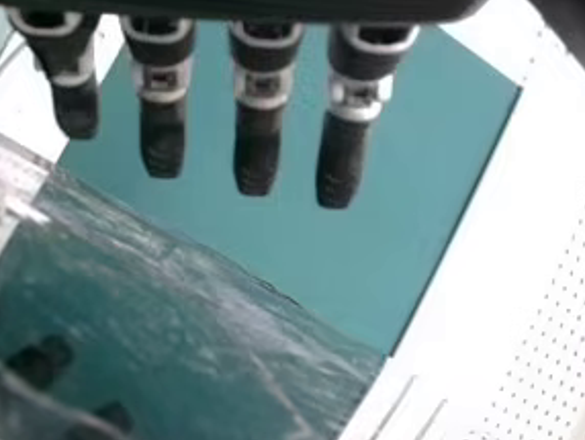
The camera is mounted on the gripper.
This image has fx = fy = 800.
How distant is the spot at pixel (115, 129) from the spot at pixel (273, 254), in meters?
0.219m

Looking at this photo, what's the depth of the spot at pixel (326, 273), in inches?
35.3in

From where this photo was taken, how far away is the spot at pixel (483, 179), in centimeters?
96.3cm

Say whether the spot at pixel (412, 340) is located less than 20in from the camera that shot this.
no

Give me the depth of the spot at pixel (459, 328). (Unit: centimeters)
97.9cm

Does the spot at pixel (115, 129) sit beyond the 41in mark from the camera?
no

